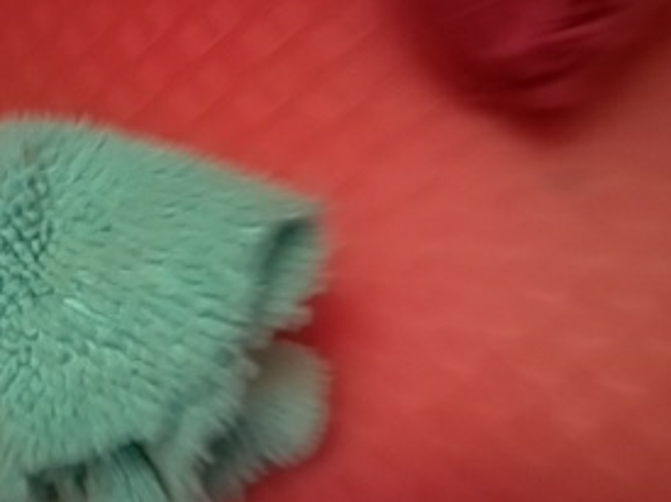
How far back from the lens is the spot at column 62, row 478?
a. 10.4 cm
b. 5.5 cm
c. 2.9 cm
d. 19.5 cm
a
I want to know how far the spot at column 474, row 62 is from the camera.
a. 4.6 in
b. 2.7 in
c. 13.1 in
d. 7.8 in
a
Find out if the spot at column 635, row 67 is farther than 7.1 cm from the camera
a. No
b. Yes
b
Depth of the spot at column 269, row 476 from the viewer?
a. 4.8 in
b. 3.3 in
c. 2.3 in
a
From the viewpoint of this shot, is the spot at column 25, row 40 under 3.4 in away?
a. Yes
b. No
b
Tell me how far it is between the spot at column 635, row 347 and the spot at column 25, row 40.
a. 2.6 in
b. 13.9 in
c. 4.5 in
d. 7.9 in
c
